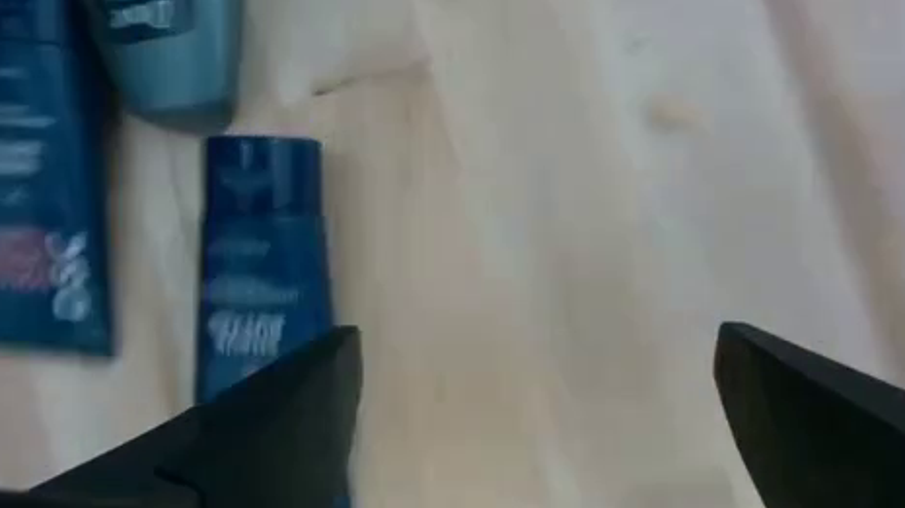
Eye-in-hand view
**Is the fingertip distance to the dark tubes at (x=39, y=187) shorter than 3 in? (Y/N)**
N

